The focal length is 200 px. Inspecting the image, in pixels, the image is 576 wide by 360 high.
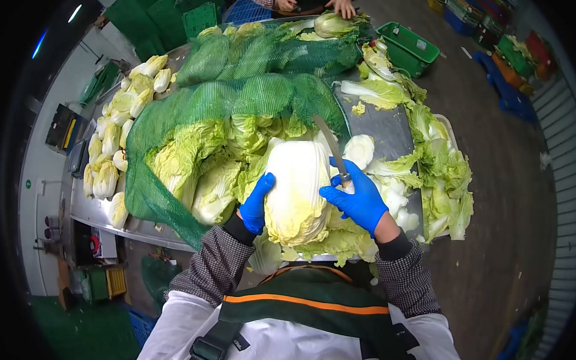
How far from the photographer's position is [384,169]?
0.520 meters

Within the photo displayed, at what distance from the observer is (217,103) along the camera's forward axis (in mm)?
449

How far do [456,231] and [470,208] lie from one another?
12.5cm

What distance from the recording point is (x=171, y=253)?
5.194 feet

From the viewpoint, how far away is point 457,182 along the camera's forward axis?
0.498 metres

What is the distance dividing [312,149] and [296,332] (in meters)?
0.256

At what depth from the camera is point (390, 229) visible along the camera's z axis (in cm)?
26.0

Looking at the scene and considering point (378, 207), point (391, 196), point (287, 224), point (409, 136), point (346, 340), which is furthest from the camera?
point (409, 136)

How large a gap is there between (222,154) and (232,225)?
27.0 centimetres

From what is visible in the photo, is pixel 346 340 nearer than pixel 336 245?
Yes

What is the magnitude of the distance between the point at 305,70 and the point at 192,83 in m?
0.432

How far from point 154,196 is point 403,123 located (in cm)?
78.7

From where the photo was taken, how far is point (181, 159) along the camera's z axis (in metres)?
0.438

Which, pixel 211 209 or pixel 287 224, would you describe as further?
pixel 211 209

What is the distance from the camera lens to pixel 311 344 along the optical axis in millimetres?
165

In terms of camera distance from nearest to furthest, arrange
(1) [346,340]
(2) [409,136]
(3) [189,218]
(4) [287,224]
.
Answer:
(1) [346,340], (4) [287,224], (3) [189,218], (2) [409,136]

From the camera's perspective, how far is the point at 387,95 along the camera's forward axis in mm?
577

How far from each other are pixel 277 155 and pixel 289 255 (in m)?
0.298

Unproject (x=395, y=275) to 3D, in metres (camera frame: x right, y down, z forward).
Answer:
(0.176, 0.158, 0.258)

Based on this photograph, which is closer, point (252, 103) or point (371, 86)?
point (252, 103)

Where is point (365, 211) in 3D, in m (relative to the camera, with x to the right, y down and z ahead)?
(0.114, 0.046, 0.270)

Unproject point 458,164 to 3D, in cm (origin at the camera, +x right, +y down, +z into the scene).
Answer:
(66.7, -7.0, 54.7)

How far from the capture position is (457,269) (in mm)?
870
